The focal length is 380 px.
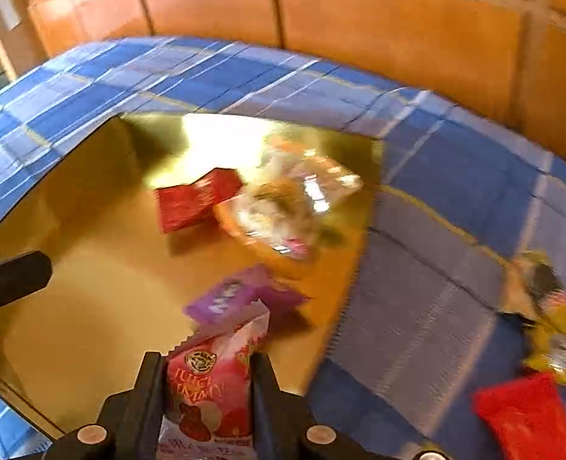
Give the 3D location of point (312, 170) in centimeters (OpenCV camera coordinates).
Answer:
(2.2, -4.3, 27.0)

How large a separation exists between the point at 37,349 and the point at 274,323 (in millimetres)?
176

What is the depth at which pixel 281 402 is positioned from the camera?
8.9 centimetres

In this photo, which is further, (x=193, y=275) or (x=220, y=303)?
(x=193, y=275)

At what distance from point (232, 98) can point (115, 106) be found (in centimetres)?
18.1

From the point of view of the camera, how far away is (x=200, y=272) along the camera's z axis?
0.878 ft

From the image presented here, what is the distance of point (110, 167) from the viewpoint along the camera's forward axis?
36.1cm

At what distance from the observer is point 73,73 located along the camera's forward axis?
2.119ft

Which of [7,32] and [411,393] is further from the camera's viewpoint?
[7,32]

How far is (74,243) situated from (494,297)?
0.346m

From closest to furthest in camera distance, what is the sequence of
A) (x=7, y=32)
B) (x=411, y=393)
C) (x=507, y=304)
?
1. (x=411, y=393)
2. (x=507, y=304)
3. (x=7, y=32)

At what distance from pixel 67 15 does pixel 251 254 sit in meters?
1.156

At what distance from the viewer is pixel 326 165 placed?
271 millimetres

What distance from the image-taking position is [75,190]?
324 millimetres

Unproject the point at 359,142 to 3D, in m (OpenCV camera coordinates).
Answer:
(0.060, -0.067, 0.281)

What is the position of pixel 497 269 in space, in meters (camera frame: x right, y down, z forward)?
(0.167, 0.026, 0.257)

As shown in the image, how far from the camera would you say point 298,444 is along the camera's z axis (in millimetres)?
74

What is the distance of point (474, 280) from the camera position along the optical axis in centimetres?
25.1

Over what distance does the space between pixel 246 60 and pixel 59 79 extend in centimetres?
40.7

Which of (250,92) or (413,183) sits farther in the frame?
(250,92)

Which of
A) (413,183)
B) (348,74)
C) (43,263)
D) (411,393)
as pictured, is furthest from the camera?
(348,74)

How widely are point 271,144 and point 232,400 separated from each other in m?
0.215

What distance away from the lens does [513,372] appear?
202mm
